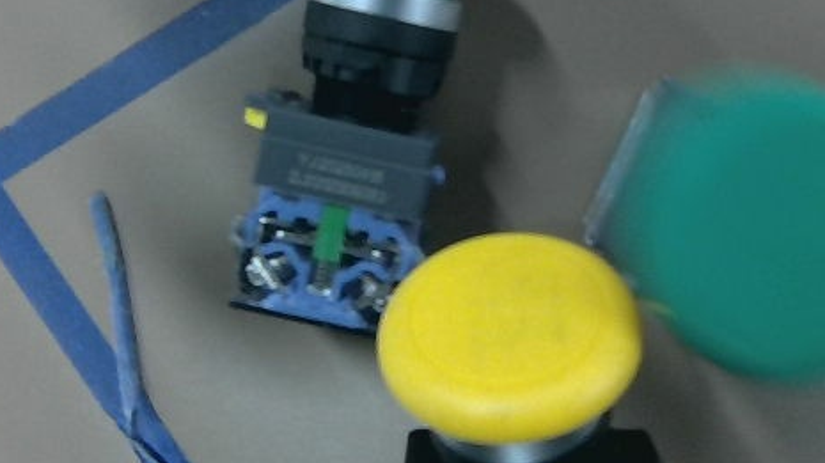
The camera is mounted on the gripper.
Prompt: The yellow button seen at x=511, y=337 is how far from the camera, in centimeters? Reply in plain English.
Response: The yellow button seen at x=511, y=337 is at a depth of 13.0 centimeters.

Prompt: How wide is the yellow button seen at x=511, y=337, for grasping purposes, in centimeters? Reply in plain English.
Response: In reality, the yellow button seen at x=511, y=337 is 4.2 centimeters wide.

